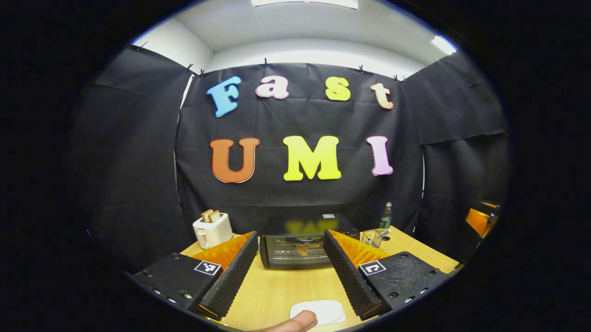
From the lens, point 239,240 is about 12 centimeters away.
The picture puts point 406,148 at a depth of 90 centimeters.
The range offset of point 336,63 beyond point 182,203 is 15 centimeters.
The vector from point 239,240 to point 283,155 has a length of 80 centimeters.
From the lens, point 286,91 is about 90 centimeters away.
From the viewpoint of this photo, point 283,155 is 90 centimeters away.
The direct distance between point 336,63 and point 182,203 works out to 176 centimeters.
